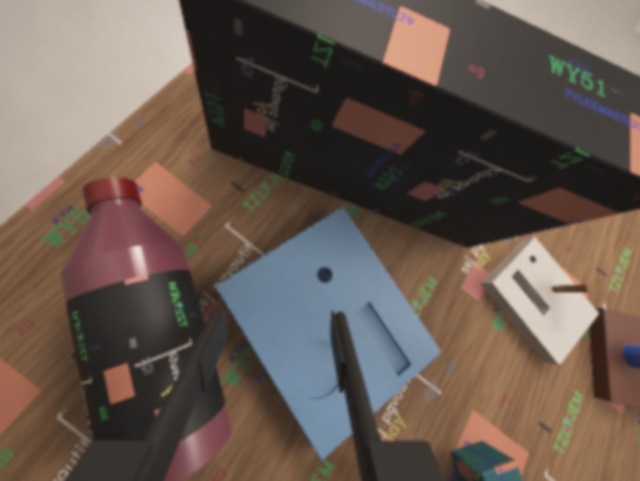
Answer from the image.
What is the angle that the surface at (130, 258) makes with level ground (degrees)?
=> 19 deg.
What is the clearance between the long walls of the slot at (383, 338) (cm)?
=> 1.3 centimetres.
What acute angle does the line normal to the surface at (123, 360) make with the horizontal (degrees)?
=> 88 deg.
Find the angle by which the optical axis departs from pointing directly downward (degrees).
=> 18 deg.
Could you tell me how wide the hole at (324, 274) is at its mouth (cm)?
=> 1.2 centimetres.
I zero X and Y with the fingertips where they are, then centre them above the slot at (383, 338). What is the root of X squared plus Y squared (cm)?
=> 8.1 centimetres.
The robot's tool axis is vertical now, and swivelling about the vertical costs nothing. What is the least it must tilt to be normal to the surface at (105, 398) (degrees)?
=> 25 deg.
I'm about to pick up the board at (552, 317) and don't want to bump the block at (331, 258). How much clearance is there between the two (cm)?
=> 7.7 centimetres.
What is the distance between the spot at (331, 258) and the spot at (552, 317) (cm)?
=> 19.7 centimetres.
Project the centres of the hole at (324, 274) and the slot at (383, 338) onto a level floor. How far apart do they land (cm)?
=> 6.0 centimetres.
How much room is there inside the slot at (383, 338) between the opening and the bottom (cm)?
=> 0.5 centimetres.
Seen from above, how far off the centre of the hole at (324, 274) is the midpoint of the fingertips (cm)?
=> 4.8 centimetres.
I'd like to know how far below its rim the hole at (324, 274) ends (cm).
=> 1.4 centimetres.
